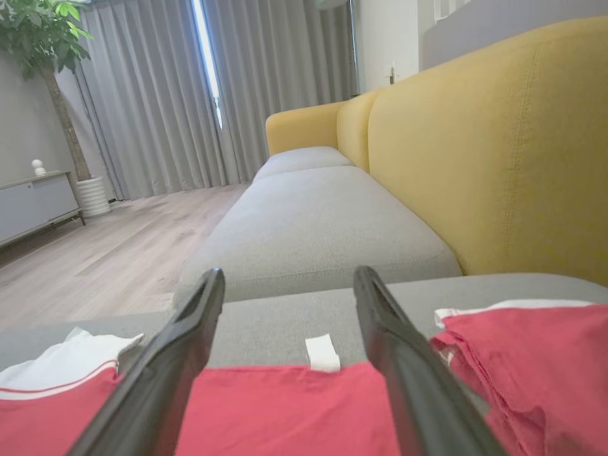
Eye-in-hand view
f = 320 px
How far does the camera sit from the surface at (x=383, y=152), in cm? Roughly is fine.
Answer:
The surface at (x=383, y=152) sits about 125 centimetres away.
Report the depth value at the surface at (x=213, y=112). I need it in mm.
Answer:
About 3512 millimetres.
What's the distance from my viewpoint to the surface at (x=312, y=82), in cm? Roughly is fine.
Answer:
Around 344 centimetres.
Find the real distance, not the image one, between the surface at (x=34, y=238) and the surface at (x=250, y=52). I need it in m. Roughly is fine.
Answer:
roughly 2.68 metres
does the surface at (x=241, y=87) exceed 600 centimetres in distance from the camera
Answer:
no
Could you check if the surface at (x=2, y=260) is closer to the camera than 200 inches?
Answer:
yes
